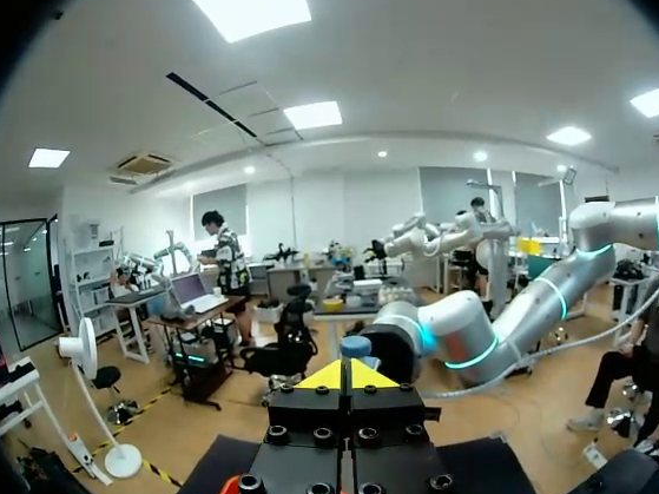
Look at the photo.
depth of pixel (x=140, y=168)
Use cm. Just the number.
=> 293
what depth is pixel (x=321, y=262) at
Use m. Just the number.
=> 4.17
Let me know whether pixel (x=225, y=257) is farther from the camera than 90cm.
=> yes
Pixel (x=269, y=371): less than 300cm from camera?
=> yes
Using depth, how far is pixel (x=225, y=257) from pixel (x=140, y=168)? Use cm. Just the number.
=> 249
